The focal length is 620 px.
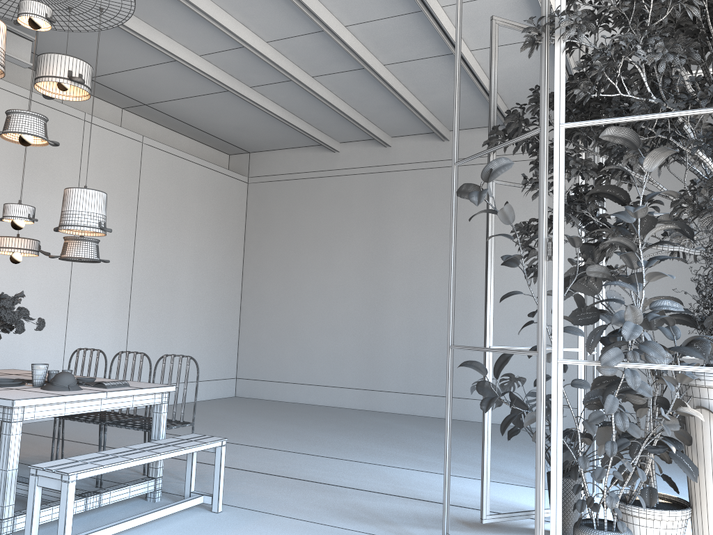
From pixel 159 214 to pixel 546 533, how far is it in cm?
706

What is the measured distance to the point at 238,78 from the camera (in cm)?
778

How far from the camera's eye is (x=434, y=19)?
19.5 ft

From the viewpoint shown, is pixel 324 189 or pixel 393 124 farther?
pixel 324 189

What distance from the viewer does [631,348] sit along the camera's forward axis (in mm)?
2761

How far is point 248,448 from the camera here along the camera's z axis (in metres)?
6.22

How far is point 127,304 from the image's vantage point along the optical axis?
28.1 feet

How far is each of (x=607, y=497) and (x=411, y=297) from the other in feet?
21.1

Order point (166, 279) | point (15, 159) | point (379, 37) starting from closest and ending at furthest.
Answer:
point (379, 37)
point (15, 159)
point (166, 279)

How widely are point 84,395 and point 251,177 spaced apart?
7.74 m

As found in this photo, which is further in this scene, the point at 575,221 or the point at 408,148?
the point at 408,148

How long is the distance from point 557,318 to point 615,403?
489 millimetres

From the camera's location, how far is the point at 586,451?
3.97 meters

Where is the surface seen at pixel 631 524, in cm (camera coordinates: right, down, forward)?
(148, 139, 333)

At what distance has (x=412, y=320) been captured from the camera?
9404mm

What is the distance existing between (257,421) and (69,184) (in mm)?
3830

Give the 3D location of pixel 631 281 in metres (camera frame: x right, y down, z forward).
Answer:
(1.61, 0.08, 3.60)

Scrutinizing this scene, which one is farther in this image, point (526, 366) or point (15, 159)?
point (526, 366)

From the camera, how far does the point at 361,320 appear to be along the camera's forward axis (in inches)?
386

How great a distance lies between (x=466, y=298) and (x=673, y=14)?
6222 millimetres

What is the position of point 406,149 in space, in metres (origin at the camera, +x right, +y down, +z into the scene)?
(0.80, -1.87, 9.76)

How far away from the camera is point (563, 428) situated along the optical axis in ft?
27.2

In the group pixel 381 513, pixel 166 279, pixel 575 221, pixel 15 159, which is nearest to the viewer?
pixel 575 221
